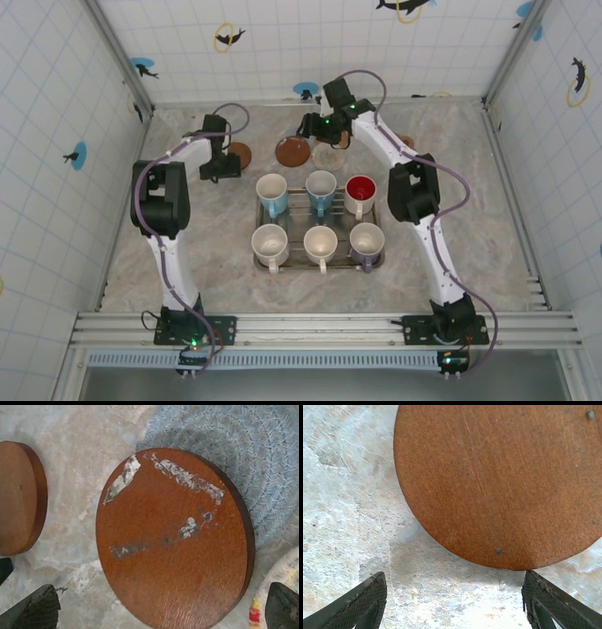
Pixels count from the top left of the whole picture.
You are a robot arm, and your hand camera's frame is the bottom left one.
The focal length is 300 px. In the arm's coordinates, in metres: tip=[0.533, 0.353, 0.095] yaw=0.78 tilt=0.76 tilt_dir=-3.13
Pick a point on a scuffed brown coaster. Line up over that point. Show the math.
Scuffed brown coaster: pixel (176, 539)
Going straight down, the gripper lands at: (234, 566)
Offset right in the image ≈ -0.033 m
Offset up in the image ≈ 0.010 m
Image right, in the arm's axes = (cos(yaw), sin(yaw)) = (cos(0.78), sin(0.78)) = (0.711, 0.703)
Image up, in the arm's axes = (-sin(yaw), cos(yaw)) = (-0.703, 0.711)
Move = offset right × image right + offset up × image up = -0.033 × (0.711, 0.703) + 0.010 × (-0.703, 0.711) = (-0.030, -0.016) m
New position = tip + move = (0.533, 0.353) + (-0.030, -0.016) = (0.503, 0.337) m
Distance to move = √((-0.030)² + (-0.016)²) = 0.034 m
Already lined up (within 0.02 m)? 0.034 ≥ 0.02, so no
